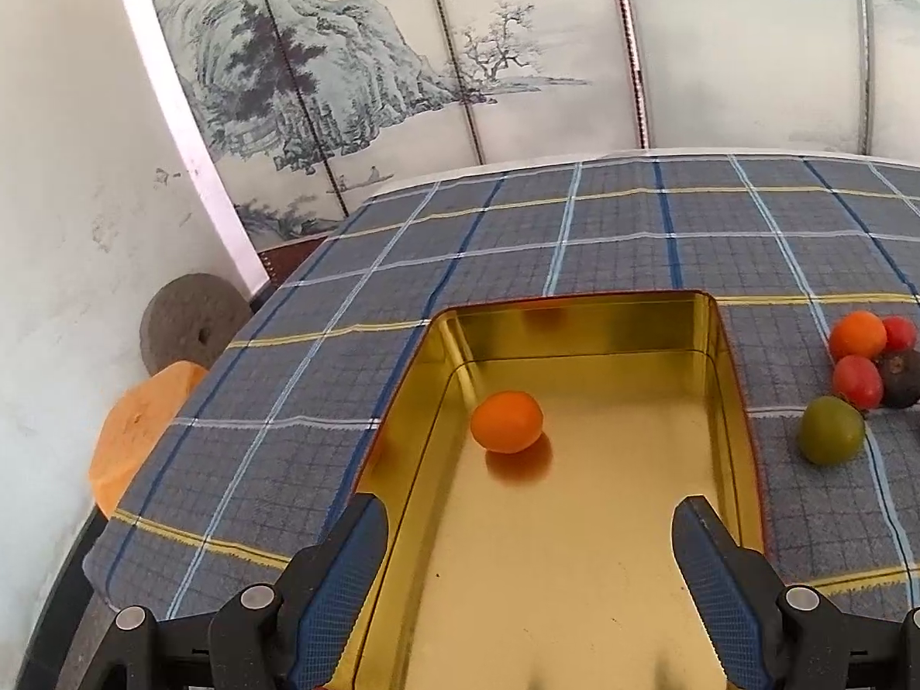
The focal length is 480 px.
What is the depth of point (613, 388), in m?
0.290
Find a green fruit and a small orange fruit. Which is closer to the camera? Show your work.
Green fruit: at (833, 428), depth ≈ 20.1 cm
Small orange fruit: at (506, 424), depth ≈ 25.2 cm
Compare the depths: 20.1 < 25.2
Answer: green fruit
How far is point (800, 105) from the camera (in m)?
0.738
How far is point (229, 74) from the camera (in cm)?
106.5
